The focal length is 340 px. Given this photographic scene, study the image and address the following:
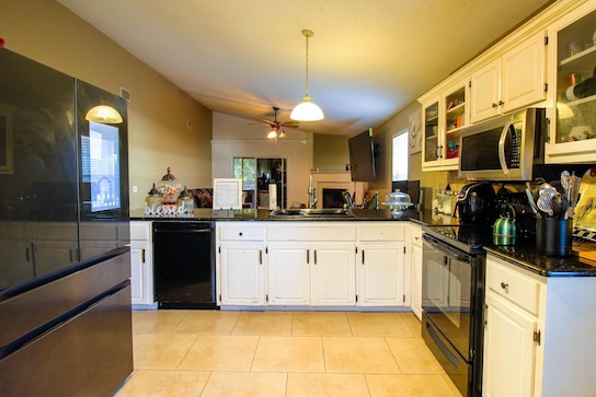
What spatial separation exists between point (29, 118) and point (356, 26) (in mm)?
2143

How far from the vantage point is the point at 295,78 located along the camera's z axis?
4.18 meters

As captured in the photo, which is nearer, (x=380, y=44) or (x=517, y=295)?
(x=517, y=295)

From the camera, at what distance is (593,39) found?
151cm

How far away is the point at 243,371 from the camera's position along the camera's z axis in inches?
84.4

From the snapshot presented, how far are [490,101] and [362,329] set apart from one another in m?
1.95

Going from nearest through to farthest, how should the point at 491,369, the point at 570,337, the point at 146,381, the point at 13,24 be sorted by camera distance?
the point at 570,337, the point at 491,369, the point at 146,381, the point at 13,24

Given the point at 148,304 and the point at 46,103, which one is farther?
the point at 148,304

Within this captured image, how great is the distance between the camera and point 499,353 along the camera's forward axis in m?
1.60

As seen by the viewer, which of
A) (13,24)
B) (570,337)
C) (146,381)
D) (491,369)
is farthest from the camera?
(13,24)

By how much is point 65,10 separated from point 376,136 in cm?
490

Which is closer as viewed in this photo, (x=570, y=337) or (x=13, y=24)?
(x=570, y=337)

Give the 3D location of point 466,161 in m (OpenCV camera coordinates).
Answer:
(1.24, -0.28, 2.49)

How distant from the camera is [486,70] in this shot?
7.51 feet

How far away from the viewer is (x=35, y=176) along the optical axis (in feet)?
4.32

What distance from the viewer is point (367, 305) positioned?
303 centimetres

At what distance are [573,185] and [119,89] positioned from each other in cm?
444

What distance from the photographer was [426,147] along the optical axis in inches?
136

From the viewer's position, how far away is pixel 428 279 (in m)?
2.43

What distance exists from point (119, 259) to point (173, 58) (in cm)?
323

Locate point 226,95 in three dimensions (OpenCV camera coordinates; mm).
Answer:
(-1296, -1860, 6064)

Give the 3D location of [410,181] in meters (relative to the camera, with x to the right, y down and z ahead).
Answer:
(1.47, -0.23, 4.40)

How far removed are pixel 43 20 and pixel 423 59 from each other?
129 inches
